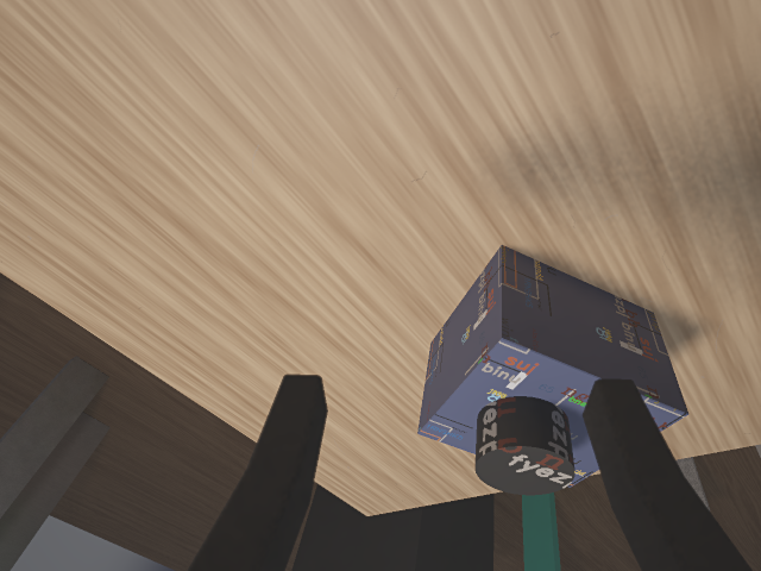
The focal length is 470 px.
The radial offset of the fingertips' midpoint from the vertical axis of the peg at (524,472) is 115 millimetres.
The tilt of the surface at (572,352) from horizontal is 90 deg.
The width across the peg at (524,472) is 46 millimetres.
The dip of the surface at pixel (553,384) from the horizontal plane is 0 deg.
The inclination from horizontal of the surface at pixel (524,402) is 88 deg.
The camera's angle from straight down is 43 deg.
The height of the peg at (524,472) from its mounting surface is 27 millimetres.
